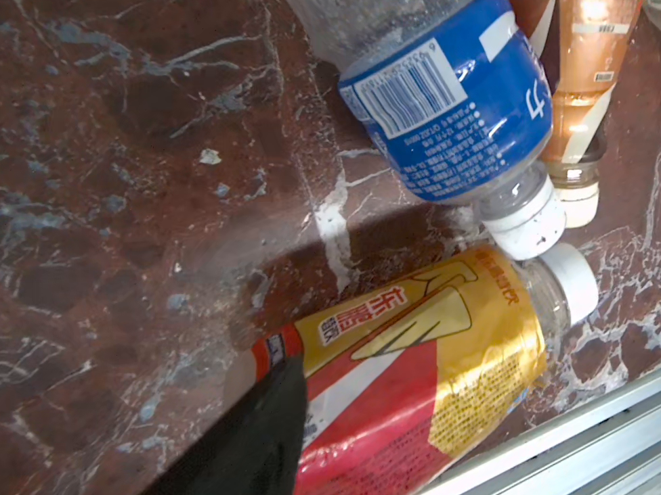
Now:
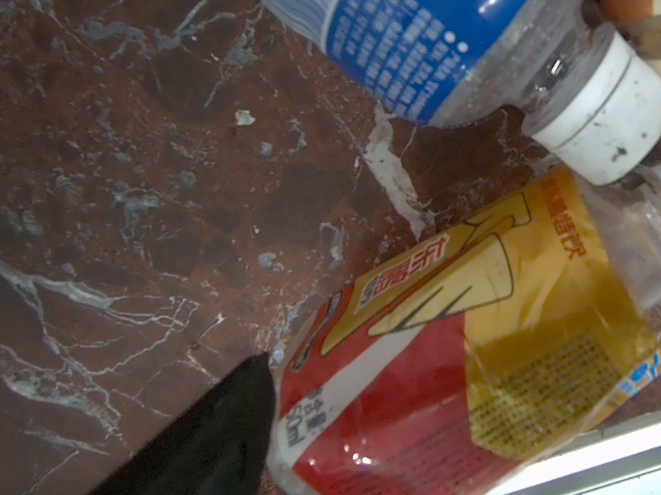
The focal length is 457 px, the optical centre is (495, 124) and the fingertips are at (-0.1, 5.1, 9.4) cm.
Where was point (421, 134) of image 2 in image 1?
[371, 204]
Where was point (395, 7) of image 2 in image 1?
[475, 130]
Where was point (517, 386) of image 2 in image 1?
[467, 393]
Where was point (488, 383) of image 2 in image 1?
[450, 391]
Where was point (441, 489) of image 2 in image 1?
[395, 486]
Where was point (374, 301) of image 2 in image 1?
[346, 334]
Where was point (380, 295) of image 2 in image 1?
[352, 330]
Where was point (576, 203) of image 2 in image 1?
[508, 270]
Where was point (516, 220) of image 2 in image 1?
[466, 278]
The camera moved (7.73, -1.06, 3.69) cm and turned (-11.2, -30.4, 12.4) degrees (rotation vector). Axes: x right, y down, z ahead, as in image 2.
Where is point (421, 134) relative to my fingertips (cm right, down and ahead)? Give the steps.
In image 1: (371, 204)
Lens distortion: small
Corrected for the turn = (371, 204) rotated by (11.2, 30.4, -12.4) degrees = (628, 110)
Parallax in x = 628 − 421 = 207 px
Pixels from centre = 628 − 495 = 133 px
Depth = (focal length × move right − pixels from centre × move ahead) ÷ parallax = (457 × 7.73 − 133 × 3.69) ÷ 207 = (3532.61 − 490.77) ÷ 207 = 3041.84 ÷ 207 = 14.7 cm
Right of the camera = (x − centre x) × depth ÷ focal length = (421 − 495) × 14.7 ÷ 457 = -2.4 cm
Down from the camera = (y − centre y) × depth ÷ focal length = (134 − 124) × 14.7 ÷ 457 = 0.3 cm
From the fingertips = (right, down, depth) − fingertips = (-2.4, 0.3, 14.7) − (-0.1, 5.1, 9.4) = (-2.3, -4.8, 5.3) cm
Between the fingers? no
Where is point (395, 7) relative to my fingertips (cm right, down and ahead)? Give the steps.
In image 1: (475, 130)
Lens distortion: small
Corrected for the turn = (475, 130) rotated by (11.2, 30.4, -12.4) degrees = (729, 8)
Parallax in x = 729 − 395 = 334 px
Pixels from centre = 729 − 495 = 234 px
Depth = (focal length × move right − pixels from centre × move ahead) ÷ parallax = (457 × 7.73 − 234 × 3.69) ÷ 334 = (3532.61 − 863.46) ÷ 334 = 2669.15 ÷ 334 = 8.0 cm
Right of the camera ≈ -1.8 cm
Down from the camera ≈ -1.9 cm
From the fingertips = (right, down, depth) − fingertips = (-1.8, -1.9, 8.0) − (-0.1, 5.1, 9.4) = (-1.7, -7.0, -1.4) cm
Between the fingers? no
